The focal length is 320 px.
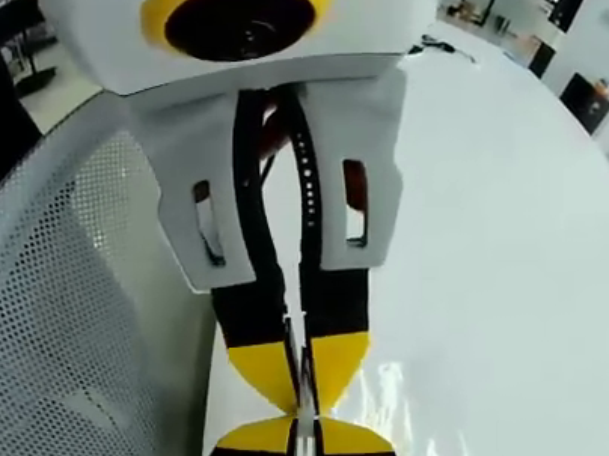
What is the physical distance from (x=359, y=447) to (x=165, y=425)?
16.8 centimetres

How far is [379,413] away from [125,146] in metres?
0.284

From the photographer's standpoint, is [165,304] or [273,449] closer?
[273,449]

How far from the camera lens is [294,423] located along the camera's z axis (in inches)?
3.76

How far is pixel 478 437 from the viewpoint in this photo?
20.4 cm

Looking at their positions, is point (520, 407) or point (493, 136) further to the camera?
point (493, 136)

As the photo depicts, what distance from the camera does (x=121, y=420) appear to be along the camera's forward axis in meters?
0.155

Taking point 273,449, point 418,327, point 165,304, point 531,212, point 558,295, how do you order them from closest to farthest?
point 273,449
point 165,304
point 418,327
point 558,295
point 531,212

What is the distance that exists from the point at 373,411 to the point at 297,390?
12.6 cm

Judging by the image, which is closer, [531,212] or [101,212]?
[101,212]

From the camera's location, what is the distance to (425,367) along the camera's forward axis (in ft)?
0.786

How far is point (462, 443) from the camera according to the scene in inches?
7.87

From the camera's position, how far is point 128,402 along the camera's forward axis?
168 mm

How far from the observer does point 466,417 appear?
215 millimetres

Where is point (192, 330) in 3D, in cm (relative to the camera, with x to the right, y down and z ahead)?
(-9.0, 8.0, 23.1)

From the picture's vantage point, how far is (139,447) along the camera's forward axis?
15.5cm

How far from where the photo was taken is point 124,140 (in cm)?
20.7

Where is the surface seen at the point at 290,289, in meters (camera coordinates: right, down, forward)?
(-0.012, 0.052, 0.262)

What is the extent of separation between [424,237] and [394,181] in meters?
0.246

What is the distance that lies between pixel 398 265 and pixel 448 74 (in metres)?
0.648

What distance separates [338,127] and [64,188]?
0.575 feet

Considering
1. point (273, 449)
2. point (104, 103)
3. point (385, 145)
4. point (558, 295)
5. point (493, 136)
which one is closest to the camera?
point (273, 449)

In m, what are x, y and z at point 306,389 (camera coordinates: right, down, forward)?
(0.001, 0.070, 0.125)
